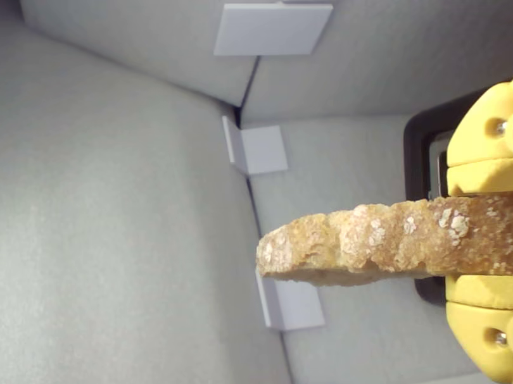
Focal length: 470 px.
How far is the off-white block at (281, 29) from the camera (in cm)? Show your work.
True span ≈ 13.5 cm
Endpoints: (219, 29), (322, 29)
Span in pixels = 322 − 219 = 103 px
Distance from the camera = focal length × true span / span in pixels = 470 × 13.5 / 103 = 61.6 cm
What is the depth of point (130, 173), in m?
0.59
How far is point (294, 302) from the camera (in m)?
0.67
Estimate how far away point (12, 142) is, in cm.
53.0
